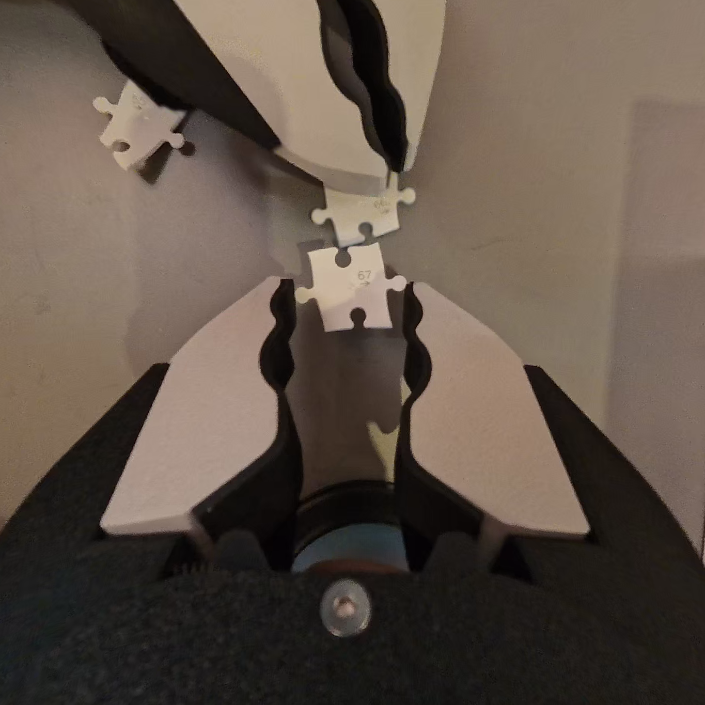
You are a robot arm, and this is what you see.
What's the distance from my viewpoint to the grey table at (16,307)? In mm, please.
156 millimetres
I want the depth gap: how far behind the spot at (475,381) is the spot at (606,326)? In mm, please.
82 millimetres
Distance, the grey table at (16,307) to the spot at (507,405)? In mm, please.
176 millimetres
